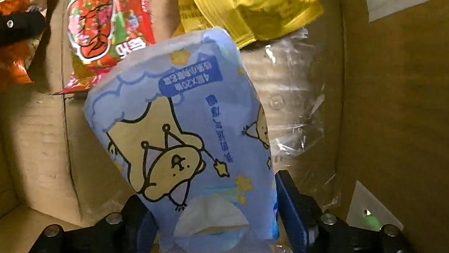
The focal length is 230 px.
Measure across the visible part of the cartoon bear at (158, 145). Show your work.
True span ≈ 3.3 cm
Endpoints: (138, 117), (189, 189)
Span in the image = √((189 - 138)² + (189 - 117)²) = 88 px
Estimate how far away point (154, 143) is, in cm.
7.8
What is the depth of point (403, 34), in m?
0.061
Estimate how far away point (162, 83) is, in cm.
7.3
